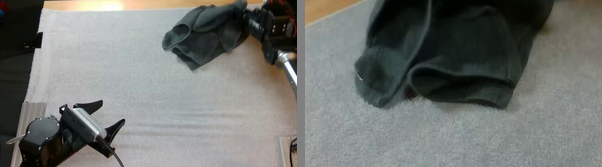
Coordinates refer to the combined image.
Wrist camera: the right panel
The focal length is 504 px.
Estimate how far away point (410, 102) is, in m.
0.546
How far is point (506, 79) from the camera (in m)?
0.550
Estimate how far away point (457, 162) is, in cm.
49.6
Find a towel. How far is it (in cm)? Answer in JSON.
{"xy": [456, 36], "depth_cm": 56.4}
